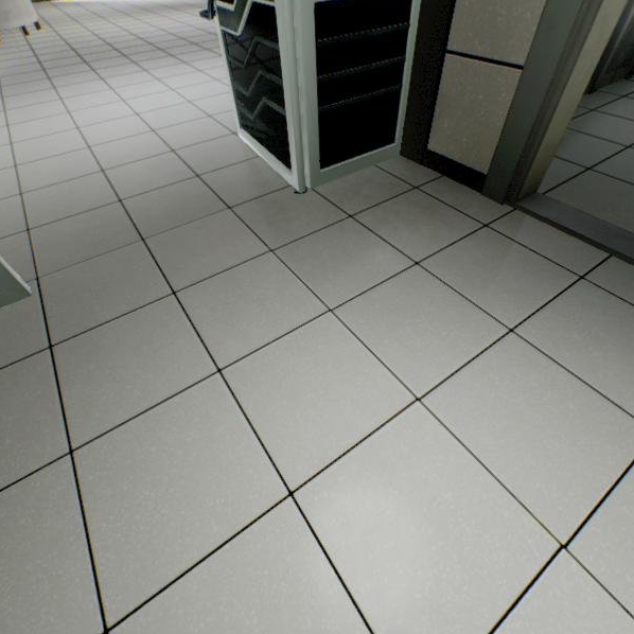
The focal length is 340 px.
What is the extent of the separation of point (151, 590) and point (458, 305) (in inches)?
53.0

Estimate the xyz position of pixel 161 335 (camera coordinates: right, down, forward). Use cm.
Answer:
(-62, 7, 137)

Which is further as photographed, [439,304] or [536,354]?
[439,304]

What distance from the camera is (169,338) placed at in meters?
1.36

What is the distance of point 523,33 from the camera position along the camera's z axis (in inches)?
57.6

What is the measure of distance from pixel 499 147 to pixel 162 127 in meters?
2.61

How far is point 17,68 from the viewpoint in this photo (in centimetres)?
442

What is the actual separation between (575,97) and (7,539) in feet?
8.62

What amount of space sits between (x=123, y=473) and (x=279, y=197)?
159 cm

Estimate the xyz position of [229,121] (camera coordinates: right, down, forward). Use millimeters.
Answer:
(-744, -1671, 2883)

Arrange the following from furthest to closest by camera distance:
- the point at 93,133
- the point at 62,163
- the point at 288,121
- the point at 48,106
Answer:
the point at 48,106
the point at 93,133
the point at 62,163
the point at 288,121

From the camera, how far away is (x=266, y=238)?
5.80 ft

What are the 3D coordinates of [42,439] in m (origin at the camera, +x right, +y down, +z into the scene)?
(-0.88, 0.39, 1.11)

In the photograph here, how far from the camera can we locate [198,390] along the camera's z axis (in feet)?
3.93

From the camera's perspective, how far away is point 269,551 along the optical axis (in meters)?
0.88

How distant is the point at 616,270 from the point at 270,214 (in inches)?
66.6

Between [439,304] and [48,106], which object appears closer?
[439,304]

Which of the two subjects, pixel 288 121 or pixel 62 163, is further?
pixel 62 163

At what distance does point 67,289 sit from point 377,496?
5.20 feet

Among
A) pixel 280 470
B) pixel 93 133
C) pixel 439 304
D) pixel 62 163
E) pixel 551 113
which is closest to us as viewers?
pixel 280 470

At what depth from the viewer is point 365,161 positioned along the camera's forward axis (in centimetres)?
219

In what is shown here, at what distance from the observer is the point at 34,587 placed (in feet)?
2.81

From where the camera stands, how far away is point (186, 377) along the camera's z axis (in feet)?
4.05
